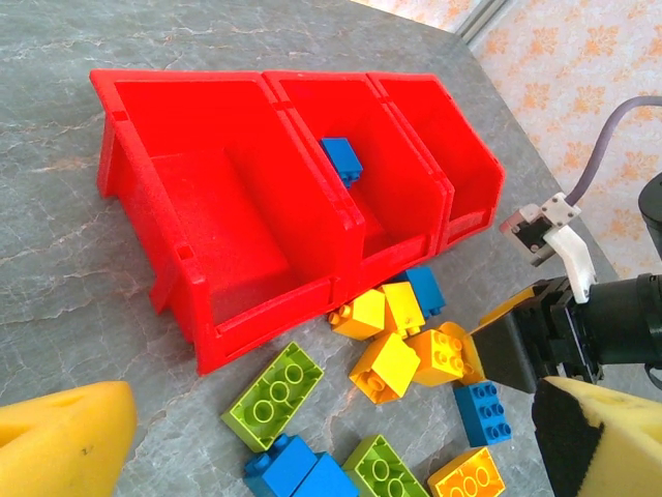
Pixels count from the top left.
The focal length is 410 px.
Let me know the depth of pixel (243, 19).
1: 0.271 m
2: 0.462 m
=> 2
Can you tell how far pixel (202, 188) is from the camera?
1: 0.322 m
2: 0.611 m
3: 1.161 m
4: 0.169 m
=> 1
I want to know how far pixel (544, 48) is from pixel (202, 188).
1: 1.304 m
2: 2.341 m
3: 0.404 m
4: 0.726 m
=> 4
Report the depth value at pixel (163, 133).
1: 0.074 m
2: 0.148 m
3: 0.037 m
4: 0.296 m
=> 4
From the camera, how far is pixel (358, 242)?
1: 0.285 m
2: 0.587 m
=> 1
